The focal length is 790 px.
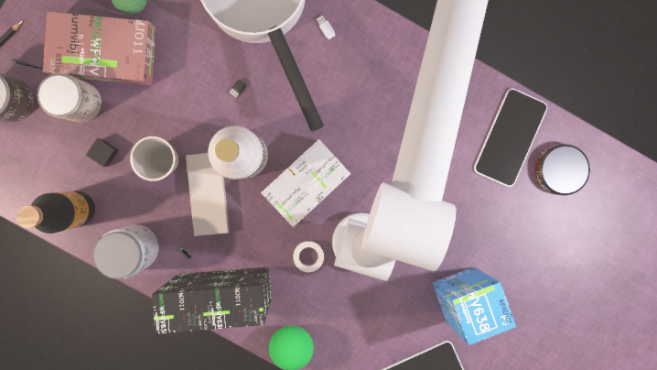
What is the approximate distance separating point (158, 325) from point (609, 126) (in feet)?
4.557

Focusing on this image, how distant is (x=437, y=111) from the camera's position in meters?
0.856

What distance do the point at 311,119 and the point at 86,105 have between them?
350 mm

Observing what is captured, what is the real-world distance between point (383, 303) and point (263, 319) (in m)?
0.292

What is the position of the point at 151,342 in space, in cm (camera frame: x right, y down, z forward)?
(-45.1, 40.2, 201.8)

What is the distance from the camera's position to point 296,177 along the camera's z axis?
1259mm

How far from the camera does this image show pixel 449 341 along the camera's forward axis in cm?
133.5

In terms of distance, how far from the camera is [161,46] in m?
1.316

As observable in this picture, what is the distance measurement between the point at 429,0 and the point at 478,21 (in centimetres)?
116.3

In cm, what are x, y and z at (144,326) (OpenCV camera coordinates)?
(-46.9, 36.0, 201.6)

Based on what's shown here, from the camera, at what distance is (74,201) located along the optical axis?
3.988 feet

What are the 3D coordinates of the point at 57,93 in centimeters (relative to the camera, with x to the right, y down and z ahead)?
(-40.5, -13.6, 119.2)

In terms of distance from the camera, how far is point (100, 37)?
4.094ft

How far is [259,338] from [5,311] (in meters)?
0.977

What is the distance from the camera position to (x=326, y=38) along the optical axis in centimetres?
132.3

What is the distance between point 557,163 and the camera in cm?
130.2

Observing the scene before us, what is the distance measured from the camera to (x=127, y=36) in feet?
4.098
